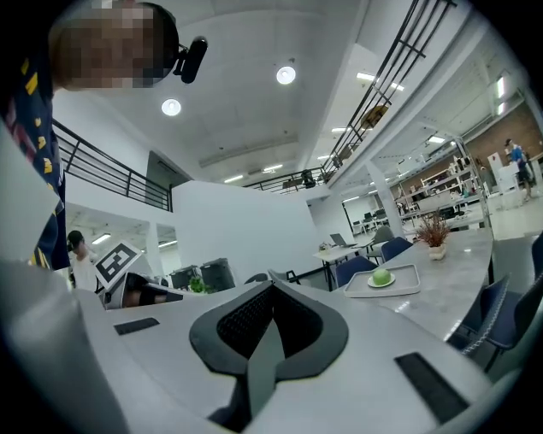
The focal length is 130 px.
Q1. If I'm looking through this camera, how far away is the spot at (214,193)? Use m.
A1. 3.62 metres

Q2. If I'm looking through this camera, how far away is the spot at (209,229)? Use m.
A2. 3.40 metres

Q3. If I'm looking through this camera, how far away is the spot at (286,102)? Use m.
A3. 4.14 metres

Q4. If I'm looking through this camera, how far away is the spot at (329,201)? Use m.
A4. 6.23 metres

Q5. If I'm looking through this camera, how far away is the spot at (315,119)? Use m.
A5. 4.28 metres

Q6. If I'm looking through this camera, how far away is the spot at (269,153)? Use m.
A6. 6.72 metres

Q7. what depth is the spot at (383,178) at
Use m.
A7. 2.55 metres

